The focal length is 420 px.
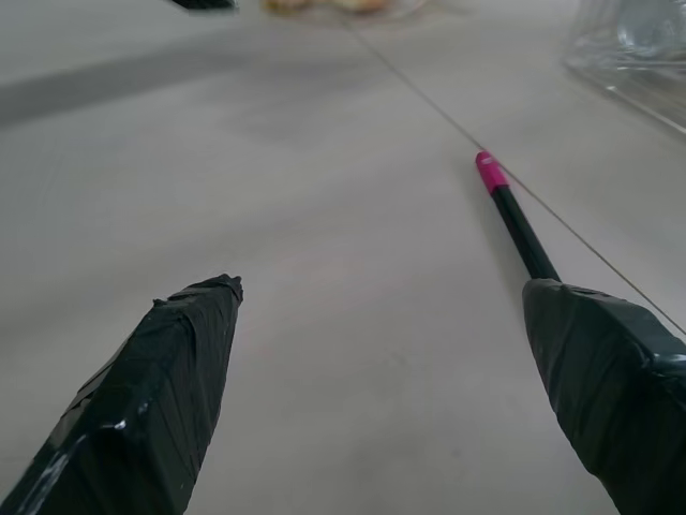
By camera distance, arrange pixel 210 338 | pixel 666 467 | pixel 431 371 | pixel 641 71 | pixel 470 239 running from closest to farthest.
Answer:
pixel 666 467 < pixel 210 338 < pixel 431 371 < pixel 470 239 < pixel 641 71

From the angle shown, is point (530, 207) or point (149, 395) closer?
point (149, 395)

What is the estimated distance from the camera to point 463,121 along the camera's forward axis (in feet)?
0.967

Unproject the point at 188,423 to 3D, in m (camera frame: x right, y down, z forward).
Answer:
(-0.024, 0.027, 0.068)

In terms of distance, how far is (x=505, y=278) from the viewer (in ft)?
0.684

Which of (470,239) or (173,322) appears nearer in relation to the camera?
(173,322)

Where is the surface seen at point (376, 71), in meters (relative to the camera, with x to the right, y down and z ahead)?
(0.032, -0.152, 0.344)

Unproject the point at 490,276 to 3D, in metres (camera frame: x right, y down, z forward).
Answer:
(0.076, 0.010, 0.210)

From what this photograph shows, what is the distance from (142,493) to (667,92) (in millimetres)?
369

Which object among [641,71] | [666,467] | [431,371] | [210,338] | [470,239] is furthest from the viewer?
[641,71]

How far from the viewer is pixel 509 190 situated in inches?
9.30

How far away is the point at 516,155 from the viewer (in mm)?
269

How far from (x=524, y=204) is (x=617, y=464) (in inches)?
7.69

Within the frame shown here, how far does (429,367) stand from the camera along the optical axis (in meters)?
0.174

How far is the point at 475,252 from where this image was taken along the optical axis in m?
0.220

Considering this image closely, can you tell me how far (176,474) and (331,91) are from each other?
0.309m

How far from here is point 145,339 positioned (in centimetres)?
6.6

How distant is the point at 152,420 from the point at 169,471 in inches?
0.42

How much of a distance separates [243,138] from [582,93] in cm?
25.3

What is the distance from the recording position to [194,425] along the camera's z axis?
0.071 m

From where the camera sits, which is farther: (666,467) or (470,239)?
(470,239)

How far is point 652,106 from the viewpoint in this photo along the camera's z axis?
293 mm

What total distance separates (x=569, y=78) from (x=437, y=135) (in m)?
0.134
